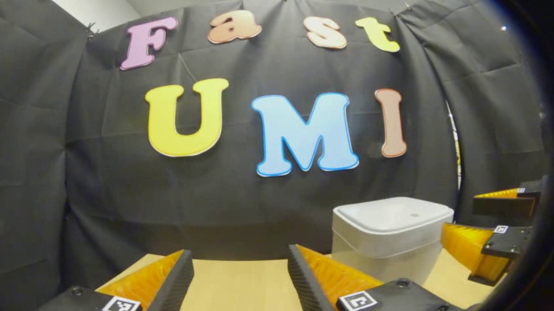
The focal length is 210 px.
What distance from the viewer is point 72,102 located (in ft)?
2.248

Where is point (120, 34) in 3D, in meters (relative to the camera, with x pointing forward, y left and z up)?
(0.771, 0.847, 0.825)

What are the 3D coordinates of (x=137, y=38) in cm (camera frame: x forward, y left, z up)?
(78.6, 71.0, 74.3)

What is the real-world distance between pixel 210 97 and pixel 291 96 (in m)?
0.334

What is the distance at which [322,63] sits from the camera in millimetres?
888

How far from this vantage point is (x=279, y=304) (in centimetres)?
44.1

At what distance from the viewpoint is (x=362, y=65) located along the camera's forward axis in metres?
0.925

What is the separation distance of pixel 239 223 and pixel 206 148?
1.172 feet

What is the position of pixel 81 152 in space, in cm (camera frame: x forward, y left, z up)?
(68.2, 92.0, 2.4)

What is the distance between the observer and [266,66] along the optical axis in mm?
848

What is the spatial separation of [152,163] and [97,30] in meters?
1.346

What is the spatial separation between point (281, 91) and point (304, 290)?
84.5 cm

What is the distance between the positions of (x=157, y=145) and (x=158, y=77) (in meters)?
0.367

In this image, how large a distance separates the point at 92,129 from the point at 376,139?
4.345 feet

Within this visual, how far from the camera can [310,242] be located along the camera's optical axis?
797mm

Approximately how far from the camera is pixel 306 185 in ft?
2.676

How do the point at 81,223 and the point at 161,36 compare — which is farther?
the point at 161,36

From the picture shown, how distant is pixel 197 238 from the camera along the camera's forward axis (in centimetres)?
74.9

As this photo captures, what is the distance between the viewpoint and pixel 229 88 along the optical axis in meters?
0.817
